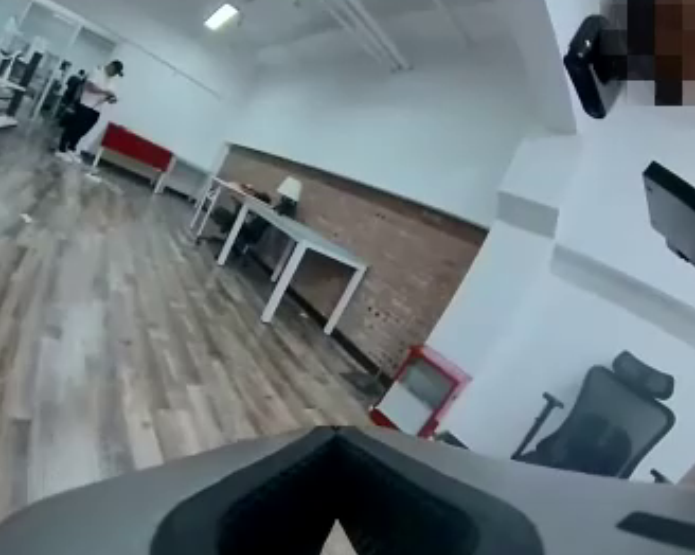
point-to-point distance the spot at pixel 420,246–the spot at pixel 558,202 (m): 1.1
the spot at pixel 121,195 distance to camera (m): 3.5
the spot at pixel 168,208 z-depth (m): 4.3
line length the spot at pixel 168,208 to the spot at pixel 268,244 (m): 1.7
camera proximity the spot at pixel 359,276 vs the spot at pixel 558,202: spot at pixel 558,202
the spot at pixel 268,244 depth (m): 4.0
